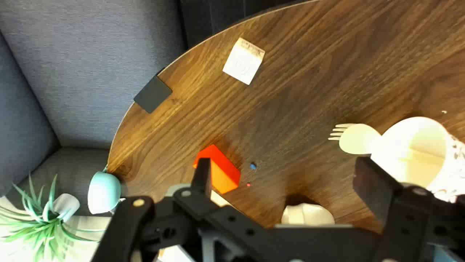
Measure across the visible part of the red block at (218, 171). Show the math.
Physical span ≈ 6.9 cm
Edges: (199, 151), (235, 189)
Apparent span = √((235 − 199)² + (189 − 151)²) = 52 px
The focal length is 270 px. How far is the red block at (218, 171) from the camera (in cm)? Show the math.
Distance = focal length × physical span / apparent span = 270 × 6.9 / 52 = 35.8 cm
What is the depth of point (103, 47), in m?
0.90
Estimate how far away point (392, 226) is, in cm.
8.8
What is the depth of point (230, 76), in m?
0.30
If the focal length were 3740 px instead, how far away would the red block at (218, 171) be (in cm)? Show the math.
Distance = focal length × physical span / apparent span = 3740 × 6.9 / 52 = 496.3 cm
